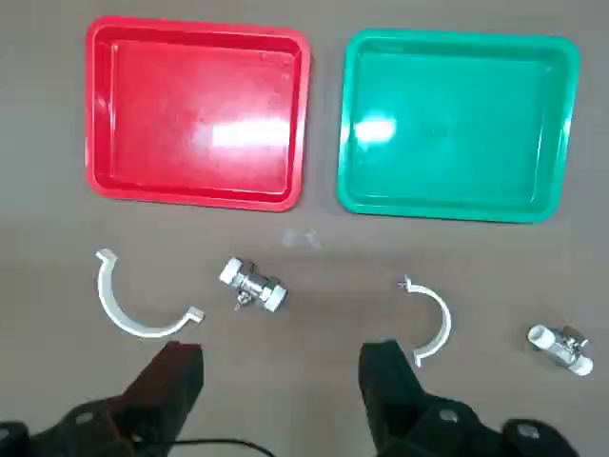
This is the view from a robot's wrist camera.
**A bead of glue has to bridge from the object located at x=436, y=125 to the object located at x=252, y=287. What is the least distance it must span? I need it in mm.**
157

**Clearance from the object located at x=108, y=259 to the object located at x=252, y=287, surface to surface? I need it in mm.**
57

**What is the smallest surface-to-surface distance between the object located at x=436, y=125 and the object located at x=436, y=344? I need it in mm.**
98

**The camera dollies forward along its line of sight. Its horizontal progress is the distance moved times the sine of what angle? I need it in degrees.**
8

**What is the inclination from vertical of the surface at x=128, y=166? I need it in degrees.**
90

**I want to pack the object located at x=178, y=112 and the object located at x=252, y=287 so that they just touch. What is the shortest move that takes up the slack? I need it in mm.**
76

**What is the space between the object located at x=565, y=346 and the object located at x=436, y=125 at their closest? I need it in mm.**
171

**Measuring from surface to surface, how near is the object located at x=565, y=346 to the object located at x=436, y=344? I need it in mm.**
127

